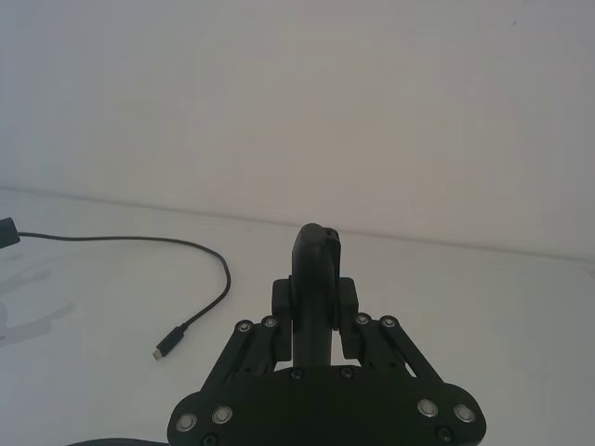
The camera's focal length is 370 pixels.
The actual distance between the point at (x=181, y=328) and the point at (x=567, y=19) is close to 54.5 centimetres.
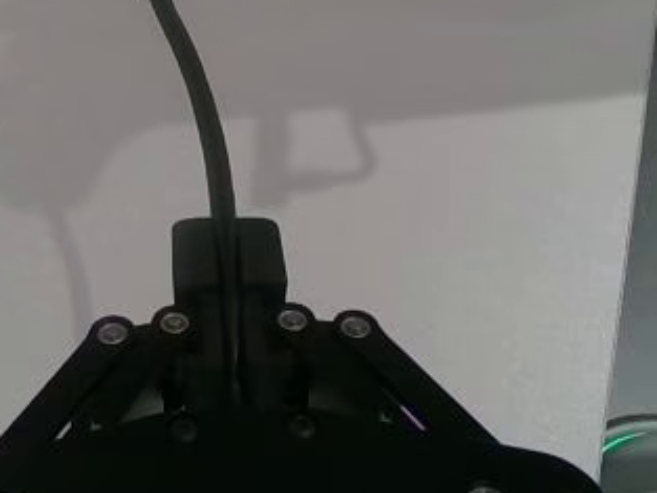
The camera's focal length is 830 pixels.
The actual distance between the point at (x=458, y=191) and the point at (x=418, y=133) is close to 2.4 centimetres.
